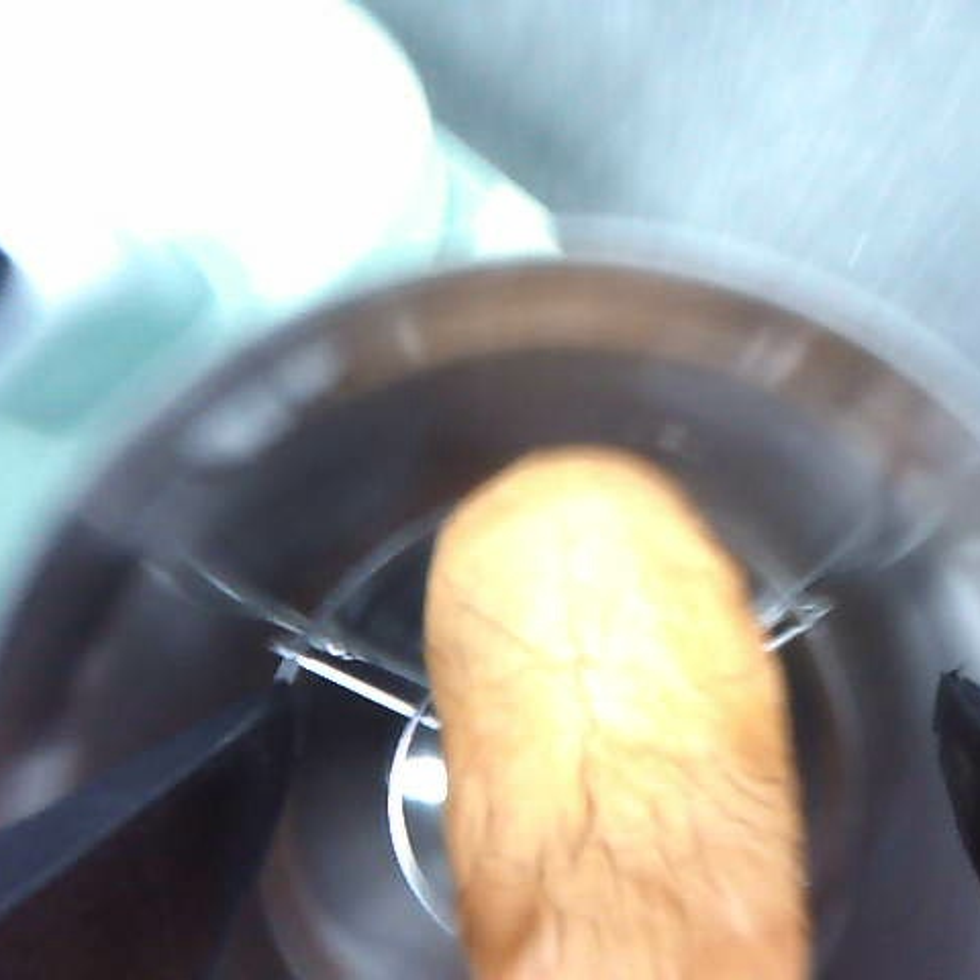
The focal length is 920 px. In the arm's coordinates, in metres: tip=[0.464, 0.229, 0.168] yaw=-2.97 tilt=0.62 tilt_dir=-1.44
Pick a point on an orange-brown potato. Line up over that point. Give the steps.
Orange-brown potato: pixel (613, 715)
Where the gripper would land: (623, 708)
Offset right in the picture ≈ -0.001 m
Offset up in the picture ≈ -0.001 m
Picture right, in the arm's axes = (cos(yaw), sin(yaw)) = (cos(-2.97), sin(-2.97)) = (-0.985, -0.171)
Picture up, in the arm's axes = (-sin(yaw), cos(yaw)) = (0.171, -0.985)
Move = offset right · picture right + offset up · picture up = -0.001 · (-0.985, -0.171) + (-0.001) · (0.171, -0.985) = (0.001, 0.001) m
New position = tip + move = (0.464, 0.229) + (0.001, 0.001) = (0.465, 0.230) m
Distance to move = √(0.001² + 0.001²) = 0.001 m
Lined up to begin with (within 0.02 m)? 0.001 < 0.02, so yes
